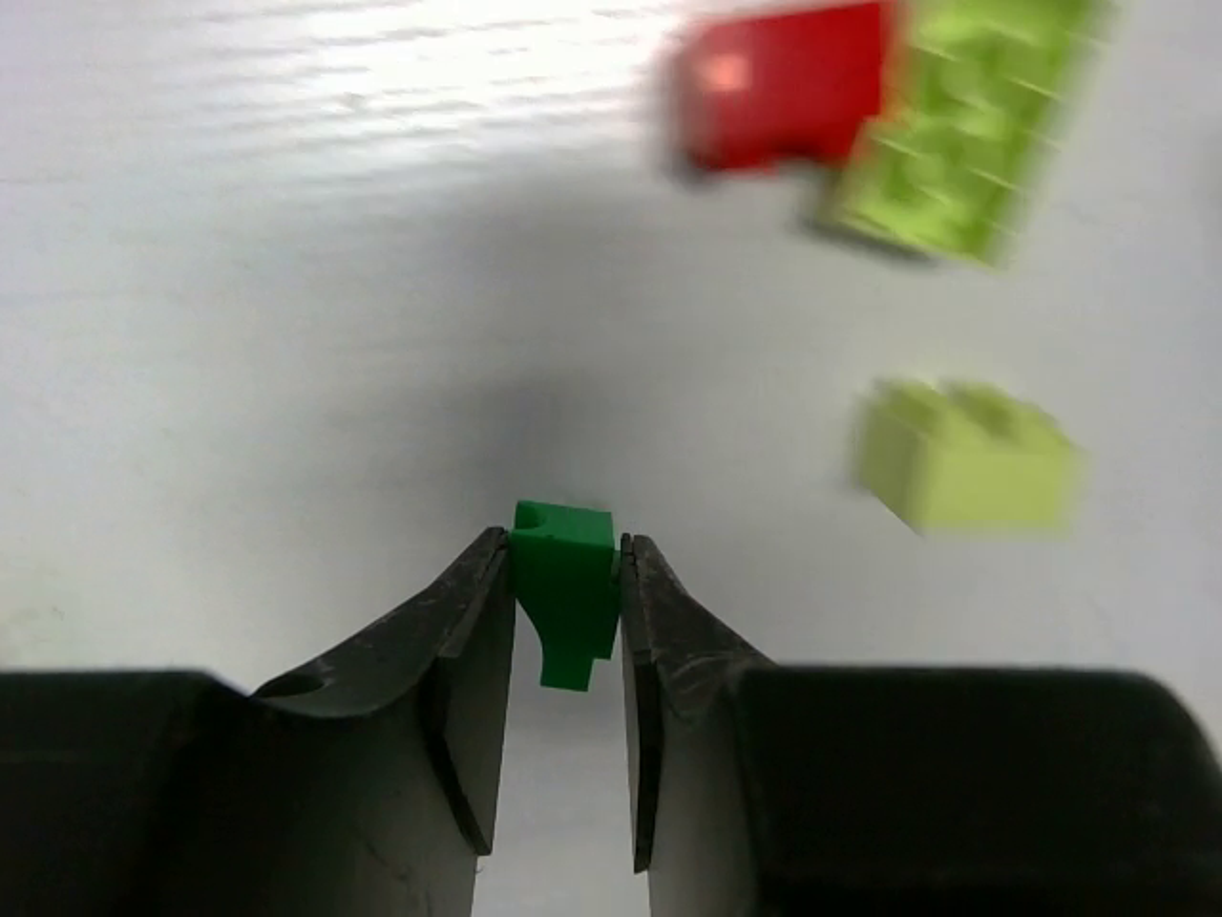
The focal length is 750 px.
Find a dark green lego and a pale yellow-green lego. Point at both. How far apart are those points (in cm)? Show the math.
Dark green lego: at (562, 545), depth: about 13.4 cm
Pale yellow-green lego: at (961, 457), depth: about 14.4 cm
Difference across the image: about 7.8 cm
Depth difference = 14.4 - 13.4 = 1.0 cm
Total distance = sqrt(difference across the image^2 + depth difference^2) = sqrt(7.8^2 + 1.0^2) = 7.9 cm
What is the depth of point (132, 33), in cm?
13.3
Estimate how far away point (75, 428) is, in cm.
15.8
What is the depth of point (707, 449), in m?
0.17
